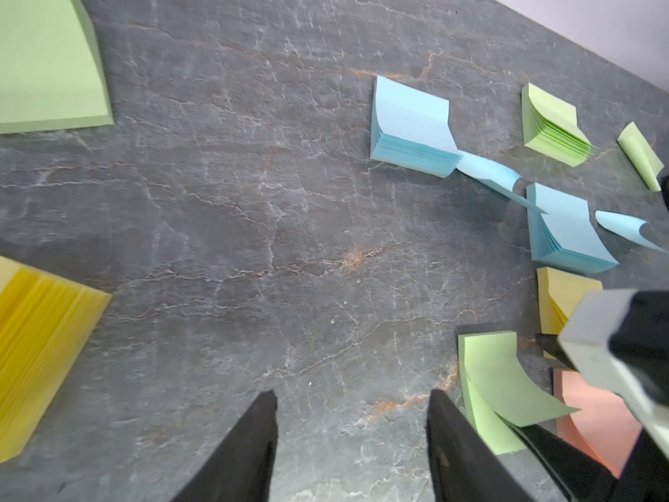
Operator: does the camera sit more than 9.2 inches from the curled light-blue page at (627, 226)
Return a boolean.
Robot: True
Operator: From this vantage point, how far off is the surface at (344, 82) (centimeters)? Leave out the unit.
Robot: 25.4
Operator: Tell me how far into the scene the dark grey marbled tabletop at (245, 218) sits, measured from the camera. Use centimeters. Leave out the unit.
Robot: 19.9
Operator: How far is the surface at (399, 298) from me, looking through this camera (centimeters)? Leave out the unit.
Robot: 21.8
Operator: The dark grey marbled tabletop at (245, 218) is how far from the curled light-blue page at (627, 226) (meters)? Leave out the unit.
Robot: 0.422
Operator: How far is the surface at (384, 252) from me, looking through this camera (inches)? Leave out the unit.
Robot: 8.8
